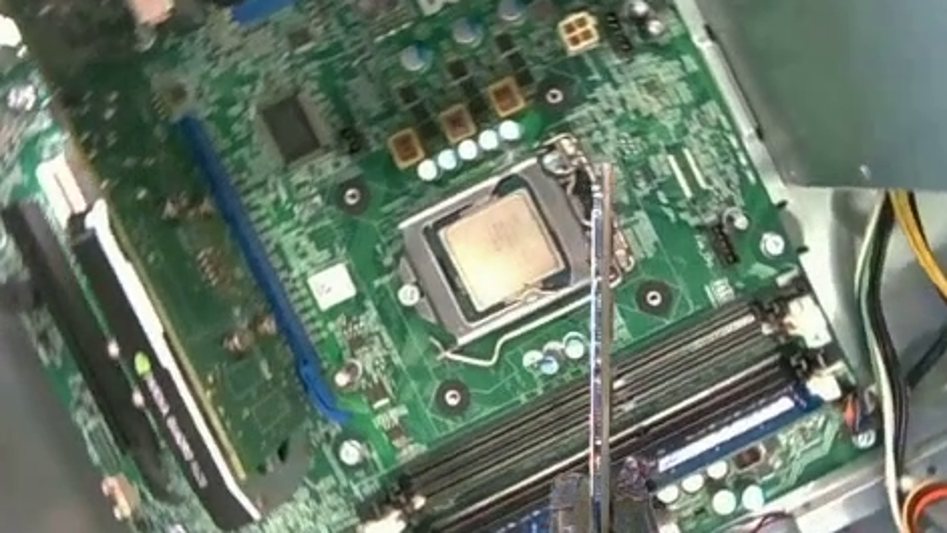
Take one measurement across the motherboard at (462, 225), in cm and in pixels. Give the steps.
Physical size ≈ 24.9 cm
Edges: (27, 321), (750, 162)
Apparent size = sqrt((750 - 27)^2 + (321 - 162)^2) = 740 px
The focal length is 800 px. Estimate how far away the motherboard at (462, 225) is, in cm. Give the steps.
Depth = focal length * physical size / apparent size = 800 * 24.9 / 740 = 26.9 cm
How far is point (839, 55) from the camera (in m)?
0.182
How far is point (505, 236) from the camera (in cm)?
26.1
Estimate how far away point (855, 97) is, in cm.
18.4
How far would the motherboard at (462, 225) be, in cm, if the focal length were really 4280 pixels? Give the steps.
Depth = focal length * physical size / apparent size = 4280 * 24.9 / 740 = 144.0 cm
